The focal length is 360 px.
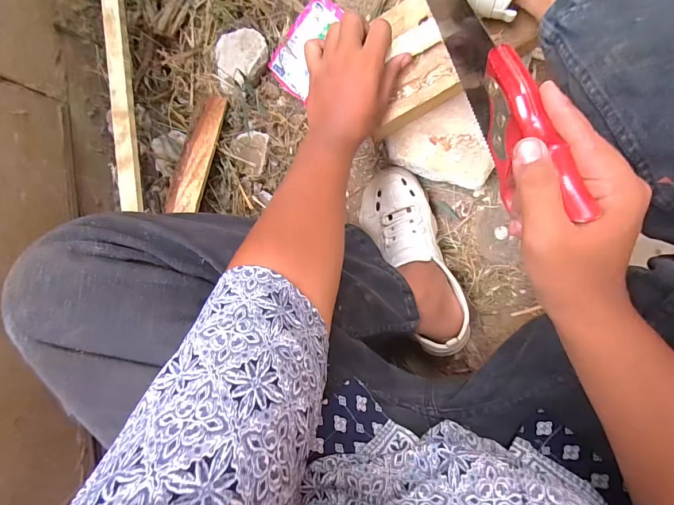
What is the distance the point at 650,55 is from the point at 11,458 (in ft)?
2.65

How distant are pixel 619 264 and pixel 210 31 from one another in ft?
2.06

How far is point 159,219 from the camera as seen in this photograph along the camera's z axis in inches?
12.18

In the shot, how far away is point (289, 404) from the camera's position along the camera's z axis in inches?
7.90

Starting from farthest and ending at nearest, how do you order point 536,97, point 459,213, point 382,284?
point 459,213 → point 382,284 → point 536,97

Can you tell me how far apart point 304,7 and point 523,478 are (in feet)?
2.13

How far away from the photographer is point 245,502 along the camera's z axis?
6.31 inches

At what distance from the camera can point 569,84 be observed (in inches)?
13.34

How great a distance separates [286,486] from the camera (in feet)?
0.60

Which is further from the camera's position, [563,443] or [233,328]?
[563,443]

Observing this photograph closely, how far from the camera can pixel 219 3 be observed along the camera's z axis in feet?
1.88

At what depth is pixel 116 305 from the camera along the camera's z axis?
25.5cm

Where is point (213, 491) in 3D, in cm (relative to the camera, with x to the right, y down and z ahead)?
(-5.3, 10.3, 15.7)

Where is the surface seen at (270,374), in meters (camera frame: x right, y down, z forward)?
(-0.037, 0.068, 0.203)

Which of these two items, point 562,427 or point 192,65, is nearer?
point 562,427

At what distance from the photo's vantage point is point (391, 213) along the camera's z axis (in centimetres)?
53.5

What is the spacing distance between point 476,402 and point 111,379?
30.5 centimetres

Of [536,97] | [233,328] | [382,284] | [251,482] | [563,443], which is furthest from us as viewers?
[382,284]

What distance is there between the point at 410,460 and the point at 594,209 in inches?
8.09

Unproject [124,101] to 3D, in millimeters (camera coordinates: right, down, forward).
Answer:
(-299, -212, 510)

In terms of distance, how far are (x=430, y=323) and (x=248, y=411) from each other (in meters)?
0.33

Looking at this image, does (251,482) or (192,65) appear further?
(192,65)

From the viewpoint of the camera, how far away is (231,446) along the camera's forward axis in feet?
0.56
